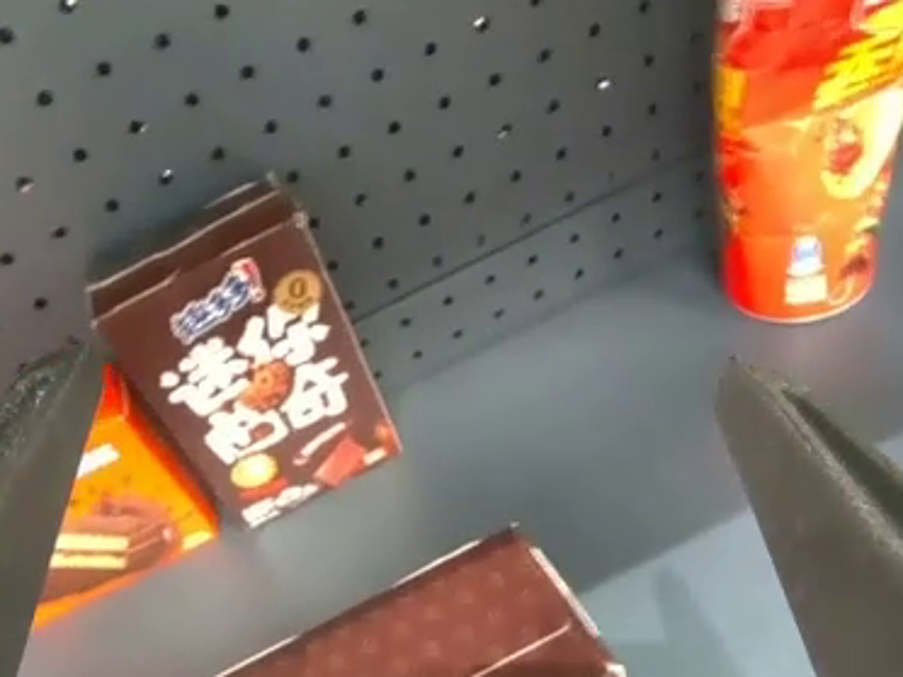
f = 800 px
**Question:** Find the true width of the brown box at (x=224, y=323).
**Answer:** 9.2cm

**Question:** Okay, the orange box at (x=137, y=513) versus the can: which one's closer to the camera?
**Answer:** The can

